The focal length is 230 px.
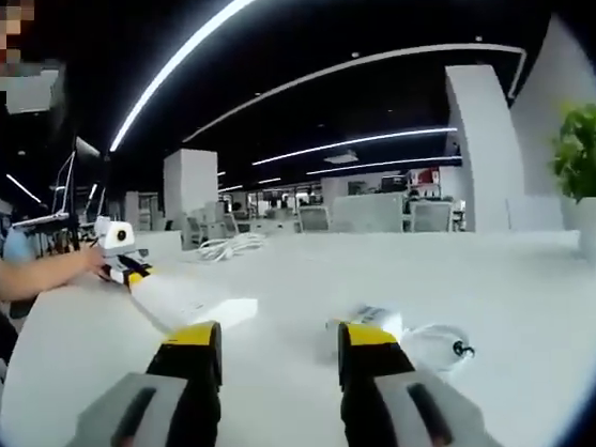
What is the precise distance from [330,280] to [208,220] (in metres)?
4.069

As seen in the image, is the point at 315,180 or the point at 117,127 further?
the point at 315,180

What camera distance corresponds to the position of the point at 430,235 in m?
0.749

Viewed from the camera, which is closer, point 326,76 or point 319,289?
point 319,289

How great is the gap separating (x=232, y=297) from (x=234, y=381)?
0.111 metres

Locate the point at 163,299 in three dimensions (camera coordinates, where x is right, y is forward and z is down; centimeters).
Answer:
(-16.5, 23.2, 9.5)

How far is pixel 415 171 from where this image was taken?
15.662ft

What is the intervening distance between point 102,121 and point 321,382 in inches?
189.45

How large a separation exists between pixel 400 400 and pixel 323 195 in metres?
5.207

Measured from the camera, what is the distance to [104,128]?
287.5 cm

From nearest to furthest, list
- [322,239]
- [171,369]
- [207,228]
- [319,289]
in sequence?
[171,369] → [319,289] → [322,239] → [207,228]

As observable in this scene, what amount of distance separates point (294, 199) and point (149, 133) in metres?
3.659

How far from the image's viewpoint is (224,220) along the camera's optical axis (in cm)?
381.0

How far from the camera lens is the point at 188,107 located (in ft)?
10.728

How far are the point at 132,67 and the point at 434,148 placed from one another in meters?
6.039

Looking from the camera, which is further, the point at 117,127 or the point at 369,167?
the point at 369,167

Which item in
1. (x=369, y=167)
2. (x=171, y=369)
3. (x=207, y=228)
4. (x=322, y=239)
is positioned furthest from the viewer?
(x=369, y=167)

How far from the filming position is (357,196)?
1.374m

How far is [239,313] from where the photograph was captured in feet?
0.735

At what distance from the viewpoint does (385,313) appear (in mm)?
147

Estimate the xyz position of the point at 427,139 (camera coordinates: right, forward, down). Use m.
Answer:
(3.098, 4.461, -1.983)

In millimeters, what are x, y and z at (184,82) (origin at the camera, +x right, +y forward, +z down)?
(-1630, 2570, -2121)

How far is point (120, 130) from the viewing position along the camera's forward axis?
116.37 inches
